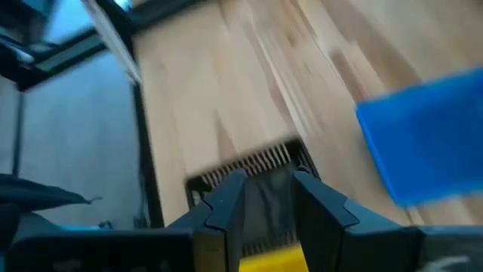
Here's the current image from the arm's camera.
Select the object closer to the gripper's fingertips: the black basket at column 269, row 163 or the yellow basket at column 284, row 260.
yellow basket

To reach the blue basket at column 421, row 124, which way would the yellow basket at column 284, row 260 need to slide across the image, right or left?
right

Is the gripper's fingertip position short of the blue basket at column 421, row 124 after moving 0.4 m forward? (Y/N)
N

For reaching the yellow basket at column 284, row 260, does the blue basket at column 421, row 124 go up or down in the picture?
down

